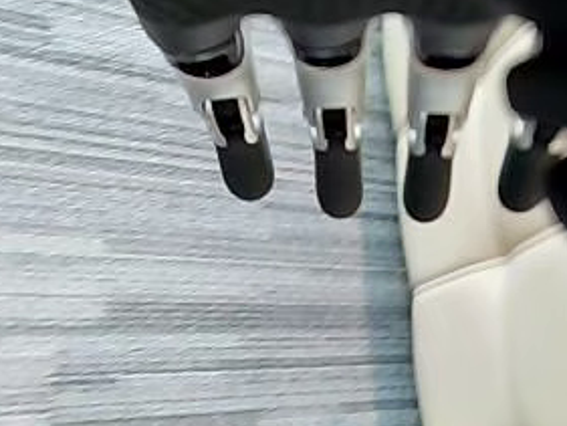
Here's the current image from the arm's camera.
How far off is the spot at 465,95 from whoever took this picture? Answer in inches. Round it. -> 6 in
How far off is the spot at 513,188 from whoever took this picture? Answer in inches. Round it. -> 6 in
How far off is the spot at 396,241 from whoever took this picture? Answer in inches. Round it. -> 31 in
